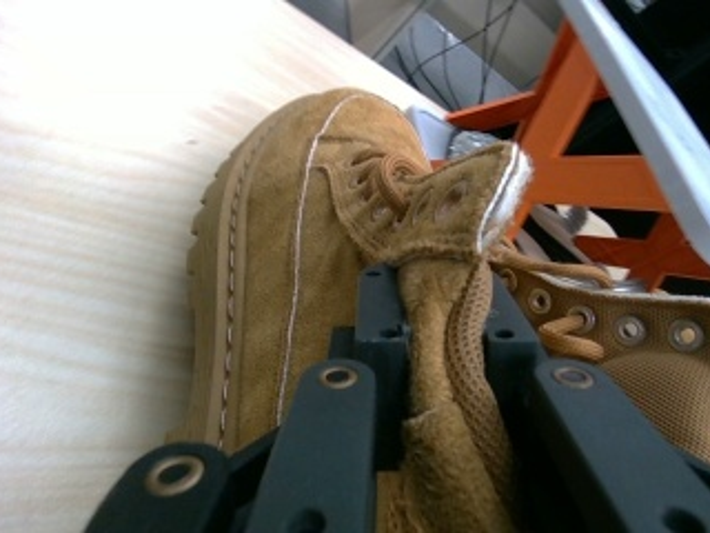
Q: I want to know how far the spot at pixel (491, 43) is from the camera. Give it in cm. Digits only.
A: 154.5
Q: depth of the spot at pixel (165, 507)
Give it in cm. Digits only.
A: 5.2
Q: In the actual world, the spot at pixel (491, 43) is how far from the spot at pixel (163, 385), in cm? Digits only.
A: 163.9
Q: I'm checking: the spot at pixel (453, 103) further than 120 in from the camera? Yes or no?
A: no
